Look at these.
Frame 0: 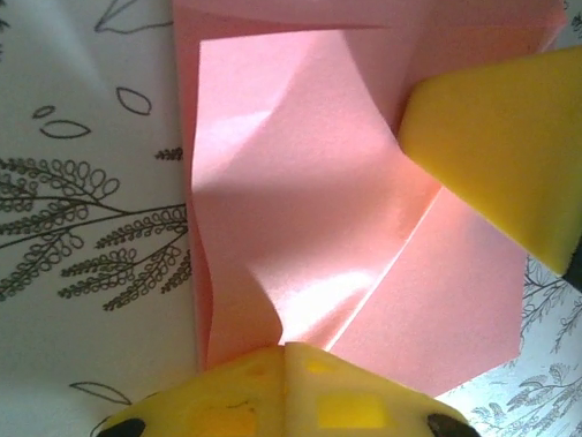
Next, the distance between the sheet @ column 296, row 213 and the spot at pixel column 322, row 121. approximately 1.8 cm
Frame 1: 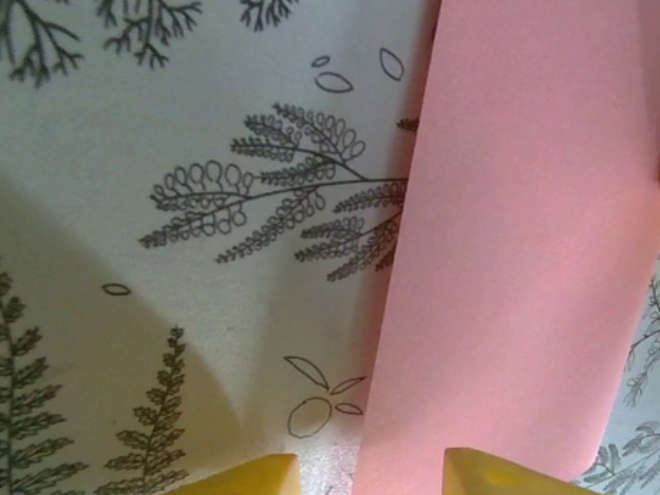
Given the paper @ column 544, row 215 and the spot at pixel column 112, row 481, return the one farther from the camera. the paper @ column 544, row 215
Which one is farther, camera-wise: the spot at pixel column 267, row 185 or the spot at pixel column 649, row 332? the spot at pixel column 649, row 332
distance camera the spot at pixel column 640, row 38 approximately 11.3 cm
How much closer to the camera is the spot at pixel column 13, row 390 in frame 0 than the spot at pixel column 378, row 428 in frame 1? 3.7 cm
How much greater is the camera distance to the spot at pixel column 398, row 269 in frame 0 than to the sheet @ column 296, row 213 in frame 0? approximately 2.1 cm
